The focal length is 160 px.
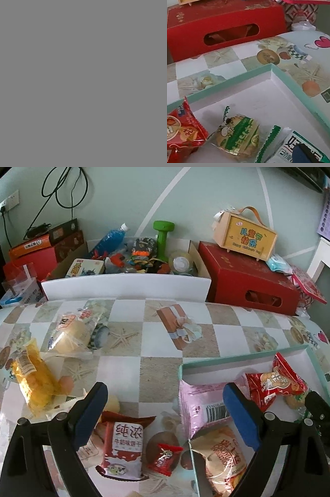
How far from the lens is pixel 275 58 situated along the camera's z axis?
0.989 feet

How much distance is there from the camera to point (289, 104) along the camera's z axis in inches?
8.87

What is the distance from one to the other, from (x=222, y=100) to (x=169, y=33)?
24.2 cm

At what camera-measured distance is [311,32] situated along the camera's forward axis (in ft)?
1.244

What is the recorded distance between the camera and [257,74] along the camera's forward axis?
246 millimetres

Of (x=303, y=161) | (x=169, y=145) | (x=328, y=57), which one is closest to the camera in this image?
(x=303, y=161)

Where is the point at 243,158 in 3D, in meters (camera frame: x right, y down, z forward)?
(-0.003, 0.084, 0.160)

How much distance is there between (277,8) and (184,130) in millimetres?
409

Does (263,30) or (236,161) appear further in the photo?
(263,30)

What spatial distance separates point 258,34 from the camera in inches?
17.09

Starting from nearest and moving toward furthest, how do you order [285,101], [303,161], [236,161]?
[303,161] < [236,161] < [285,101]

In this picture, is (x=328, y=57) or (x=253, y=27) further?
(x=253, y=27)

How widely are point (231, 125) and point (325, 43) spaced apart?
292 millimetres

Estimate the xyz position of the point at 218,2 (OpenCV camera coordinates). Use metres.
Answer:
(-0.086, -0.254, 0.462)

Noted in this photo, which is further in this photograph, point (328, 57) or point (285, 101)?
point (328, 57)

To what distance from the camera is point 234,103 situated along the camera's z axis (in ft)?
0.755

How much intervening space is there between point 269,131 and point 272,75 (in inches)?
3.88

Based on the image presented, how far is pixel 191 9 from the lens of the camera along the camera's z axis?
17.26 inches

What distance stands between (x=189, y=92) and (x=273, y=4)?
35.2cm

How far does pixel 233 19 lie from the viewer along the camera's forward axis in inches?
15.55

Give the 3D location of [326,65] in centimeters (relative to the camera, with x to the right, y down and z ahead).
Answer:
(15.0, -3.3, 27.8)

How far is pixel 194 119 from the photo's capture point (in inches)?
5.97

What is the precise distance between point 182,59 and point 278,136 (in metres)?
0.314
